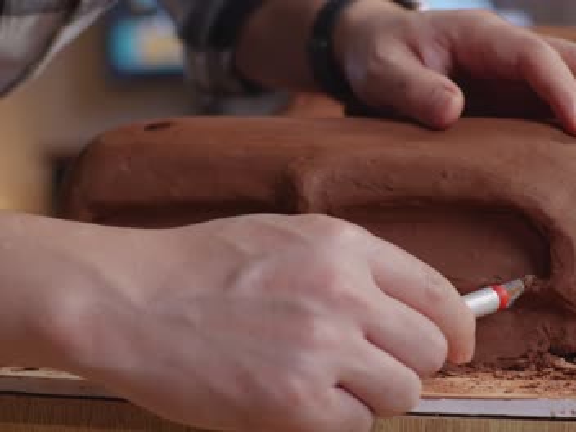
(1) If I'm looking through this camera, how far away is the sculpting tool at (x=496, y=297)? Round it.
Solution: ~77 cm
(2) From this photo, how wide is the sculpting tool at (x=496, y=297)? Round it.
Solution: ~1 cm
